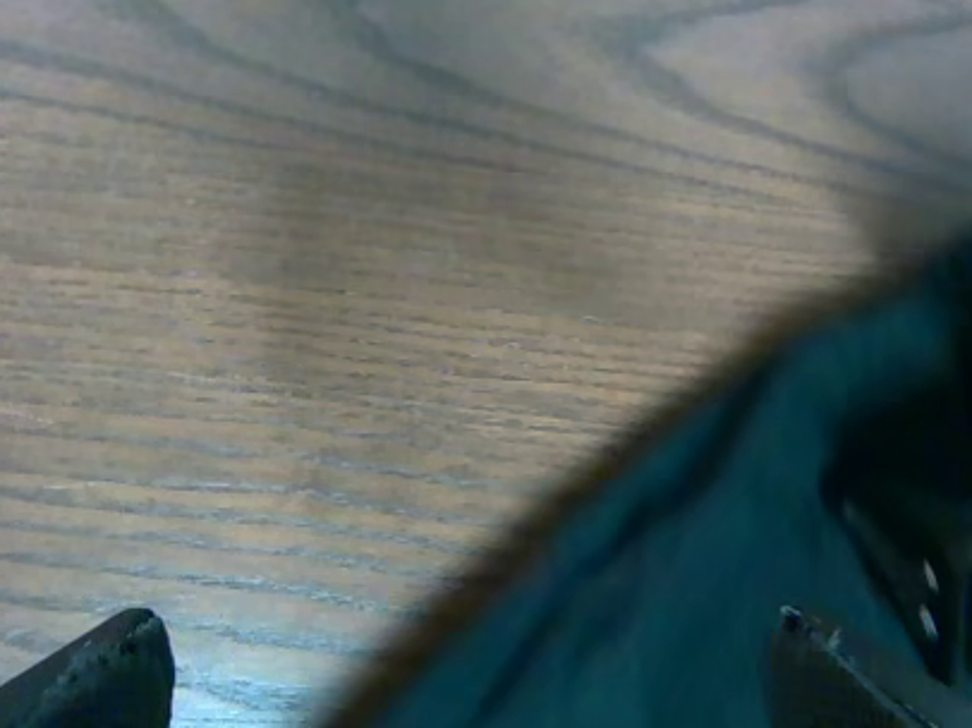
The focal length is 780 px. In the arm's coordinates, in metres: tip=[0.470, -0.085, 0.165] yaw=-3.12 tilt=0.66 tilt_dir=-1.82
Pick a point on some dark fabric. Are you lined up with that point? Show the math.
Dark fabric: pixel (585, 700)
Going straight down, the gripper lands at: (362, 559)
Offset right in the picture ~ 0.076 m
Offset up in the picture ~ -0.047 m
Picture right, in the arm's axes = (cos(yaw), sin(yaw)) = (cos(-3.12), sin(-3.12)) = (-1.000, -0.022)
Picture up, in the arm's axes = (-sin(yaw), cos(yaw)) = (0.022, -1.000)
Move = offset right * picture right + offset up * picture up = 0.076 * (-1.000, -0.022) + (-0.047) * (0.022, -1.000) = (-0.077, 0.045) m
New position = tip + move = (0.470, -0.085) + (-0.077, 0.045) = (0.393, -0.040) m
Length of the move = sqrt((-0.077)**2 + 0.045**2) = 0.089 m
Lined up (within 0.02 m)? 0.089 >= 0.02, so no
